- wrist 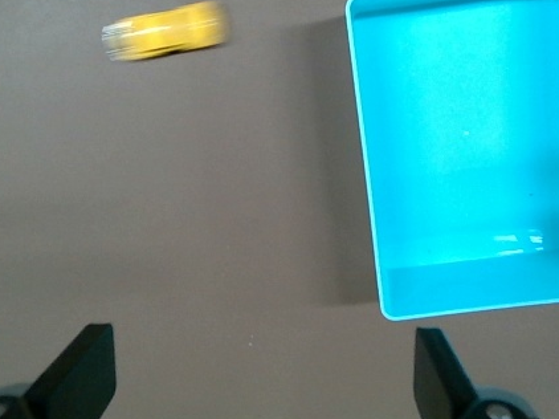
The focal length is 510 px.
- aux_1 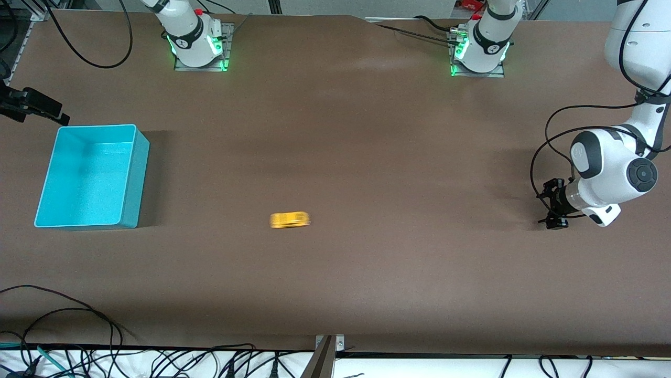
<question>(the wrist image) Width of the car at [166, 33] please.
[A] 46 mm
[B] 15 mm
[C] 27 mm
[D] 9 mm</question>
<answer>[A] 46 mm</answer>
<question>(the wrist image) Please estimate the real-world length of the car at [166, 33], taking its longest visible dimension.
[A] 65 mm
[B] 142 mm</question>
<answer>[B] 142 mm</answer>
